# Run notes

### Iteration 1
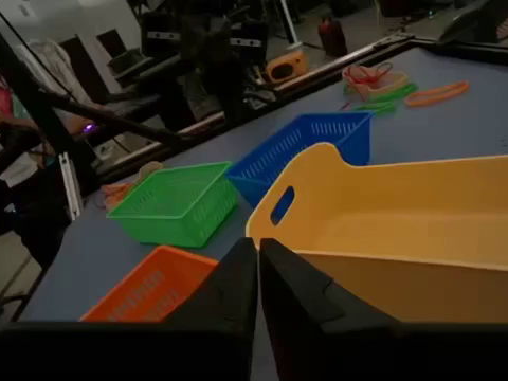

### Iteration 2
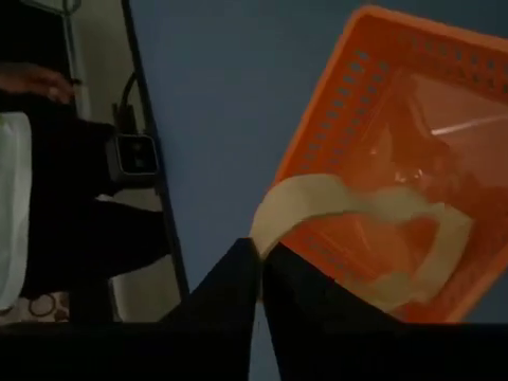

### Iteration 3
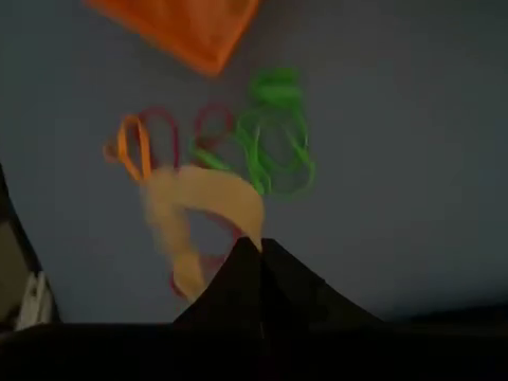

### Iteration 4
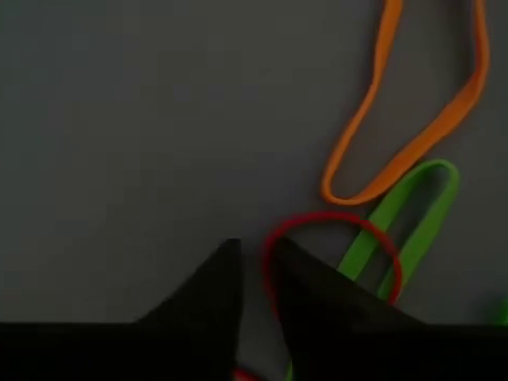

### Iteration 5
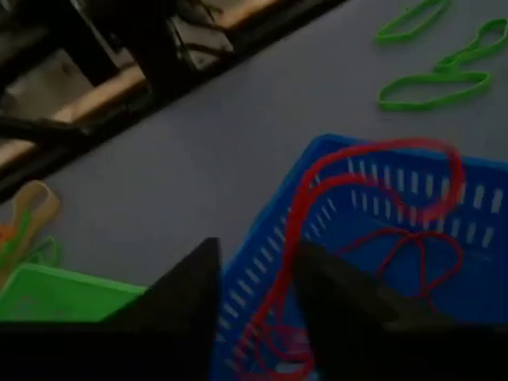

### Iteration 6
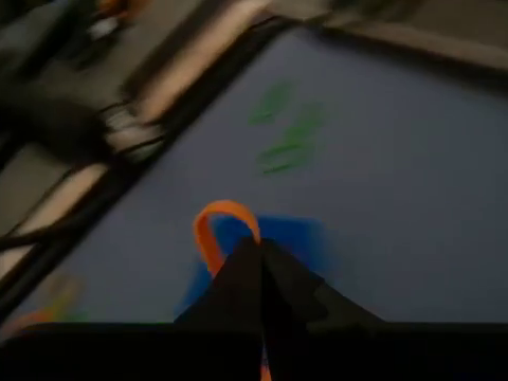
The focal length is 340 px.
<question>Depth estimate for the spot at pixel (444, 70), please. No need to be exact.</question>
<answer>391 mm</answer>
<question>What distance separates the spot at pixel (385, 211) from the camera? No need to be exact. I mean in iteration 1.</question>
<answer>319 mm</answer>
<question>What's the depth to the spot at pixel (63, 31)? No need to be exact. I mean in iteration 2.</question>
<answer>2244 mm</answer>
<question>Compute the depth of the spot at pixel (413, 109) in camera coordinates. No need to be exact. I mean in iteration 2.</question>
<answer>213 mm</answer>
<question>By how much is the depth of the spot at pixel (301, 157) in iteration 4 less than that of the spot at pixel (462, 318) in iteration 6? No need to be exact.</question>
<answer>170 mm</answer>
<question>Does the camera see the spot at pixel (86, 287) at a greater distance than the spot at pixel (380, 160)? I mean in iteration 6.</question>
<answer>Yes</answer>
